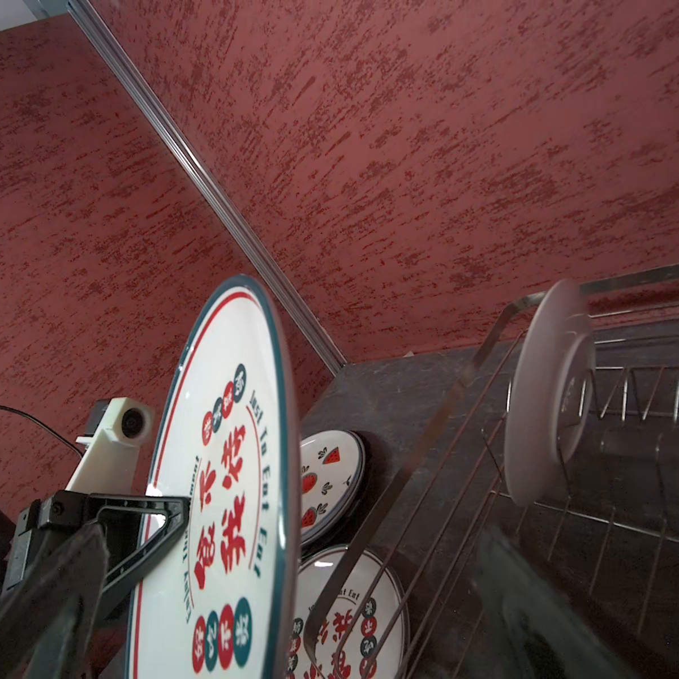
Question: Does the part of the plate located at column 211, row 602 fall inside the right half of the frame?
Answer: no

Question: To put the dish rack located at column 630, row 524 dead centre, is aiming the camera a bit more to the left the correct fix?
Answer: no

